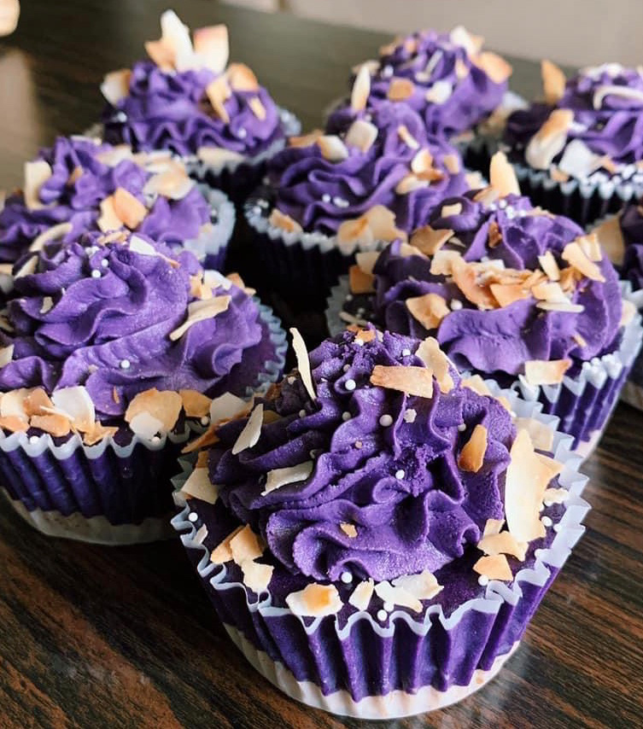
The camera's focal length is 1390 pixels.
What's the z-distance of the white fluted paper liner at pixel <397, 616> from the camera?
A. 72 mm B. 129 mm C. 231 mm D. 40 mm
C.
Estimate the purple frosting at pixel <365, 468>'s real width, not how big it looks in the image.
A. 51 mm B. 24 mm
A.
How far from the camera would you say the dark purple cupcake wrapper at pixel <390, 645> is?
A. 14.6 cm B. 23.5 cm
B.
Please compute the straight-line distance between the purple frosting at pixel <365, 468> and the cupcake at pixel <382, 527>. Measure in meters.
0.010 m.
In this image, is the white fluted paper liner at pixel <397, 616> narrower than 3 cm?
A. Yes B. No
B.
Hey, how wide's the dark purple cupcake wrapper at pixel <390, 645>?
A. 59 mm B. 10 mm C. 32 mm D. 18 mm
A.
